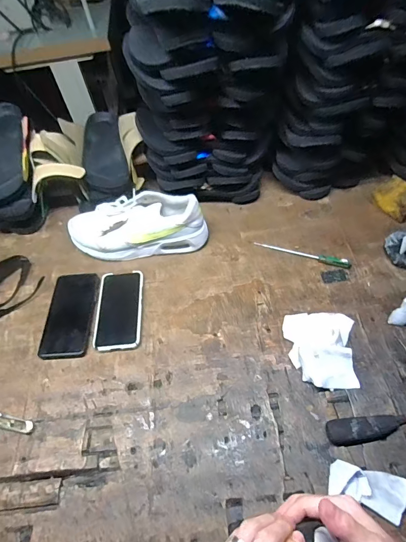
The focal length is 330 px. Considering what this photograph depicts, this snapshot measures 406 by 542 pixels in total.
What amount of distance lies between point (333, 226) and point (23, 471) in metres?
0.674

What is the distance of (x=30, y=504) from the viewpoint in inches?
16.27

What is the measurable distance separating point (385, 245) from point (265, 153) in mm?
312

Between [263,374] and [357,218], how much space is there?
0.388 meters

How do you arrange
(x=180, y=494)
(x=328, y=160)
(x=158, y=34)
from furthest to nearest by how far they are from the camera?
(x=328, y=160) → (x=158, y=34) → (x=180, y=494)

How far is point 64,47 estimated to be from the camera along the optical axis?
144.6cm

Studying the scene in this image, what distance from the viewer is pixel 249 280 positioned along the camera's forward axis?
617 millimetres

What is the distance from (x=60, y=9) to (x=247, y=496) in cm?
171.8

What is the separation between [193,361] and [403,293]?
382 millimetres

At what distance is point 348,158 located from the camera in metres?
0.690

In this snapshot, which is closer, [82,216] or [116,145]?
[82,216]

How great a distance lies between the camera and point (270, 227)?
0.704 metres

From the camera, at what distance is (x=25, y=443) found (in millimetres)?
465

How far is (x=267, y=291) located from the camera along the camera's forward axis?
1.951ft

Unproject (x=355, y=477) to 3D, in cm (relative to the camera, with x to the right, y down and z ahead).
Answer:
(19.1, 25.8, 37.4)

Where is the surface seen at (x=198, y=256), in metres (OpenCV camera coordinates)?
(-0.007, -0.025, 0.668)

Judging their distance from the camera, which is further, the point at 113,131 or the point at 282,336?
the point at 113,131

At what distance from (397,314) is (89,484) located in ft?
1.738

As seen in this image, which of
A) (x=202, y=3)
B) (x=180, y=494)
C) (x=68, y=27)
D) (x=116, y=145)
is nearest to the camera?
(x=180, y=494)

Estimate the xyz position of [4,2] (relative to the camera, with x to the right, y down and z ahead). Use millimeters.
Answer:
(-699, -936, 1370)

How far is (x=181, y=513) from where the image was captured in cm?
38.7

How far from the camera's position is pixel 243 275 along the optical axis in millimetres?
627

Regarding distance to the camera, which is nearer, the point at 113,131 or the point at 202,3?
the point at 202,3
